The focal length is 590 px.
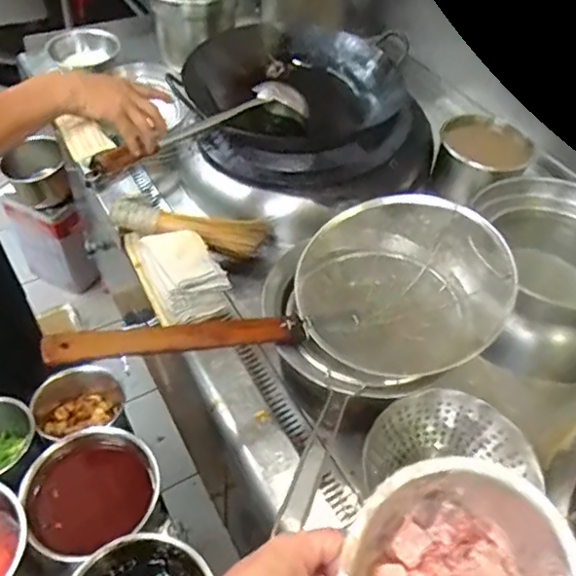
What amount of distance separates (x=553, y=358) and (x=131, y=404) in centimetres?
110.6

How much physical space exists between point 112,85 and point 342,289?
0.416m

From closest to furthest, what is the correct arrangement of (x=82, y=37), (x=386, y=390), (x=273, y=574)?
(x=273, y=574) < (x=386, y=390) < (x=82, y=37)

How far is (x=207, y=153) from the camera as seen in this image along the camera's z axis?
1129 mm

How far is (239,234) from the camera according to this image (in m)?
1.012

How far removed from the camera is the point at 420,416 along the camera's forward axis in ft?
2.656

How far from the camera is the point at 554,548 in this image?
1.354 feet

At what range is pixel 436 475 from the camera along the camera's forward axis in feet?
1.366

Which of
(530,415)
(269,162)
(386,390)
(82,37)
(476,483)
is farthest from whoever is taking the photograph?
(82,37)

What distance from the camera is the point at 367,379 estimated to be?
74.9 centimetres

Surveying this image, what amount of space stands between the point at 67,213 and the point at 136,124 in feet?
3.130

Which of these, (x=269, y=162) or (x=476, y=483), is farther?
(x=269, y=162)

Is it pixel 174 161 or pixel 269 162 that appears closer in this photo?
pixel 269 162

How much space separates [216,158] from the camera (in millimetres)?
1122

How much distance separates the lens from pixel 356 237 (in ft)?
2.849

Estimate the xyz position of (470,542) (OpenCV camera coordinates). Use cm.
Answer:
(13.5, 18.8, 43.5)

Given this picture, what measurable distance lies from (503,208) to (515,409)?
0.363 m

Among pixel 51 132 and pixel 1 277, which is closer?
pixel 1 277

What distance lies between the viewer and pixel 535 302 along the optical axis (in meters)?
0.999

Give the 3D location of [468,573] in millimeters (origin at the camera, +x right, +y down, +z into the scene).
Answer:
(133, 211, 433)

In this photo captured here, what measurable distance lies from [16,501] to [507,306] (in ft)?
2.061

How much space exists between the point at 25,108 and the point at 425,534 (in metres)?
0.638

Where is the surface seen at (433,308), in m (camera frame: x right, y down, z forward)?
(0.206, 0.030, 0.829)
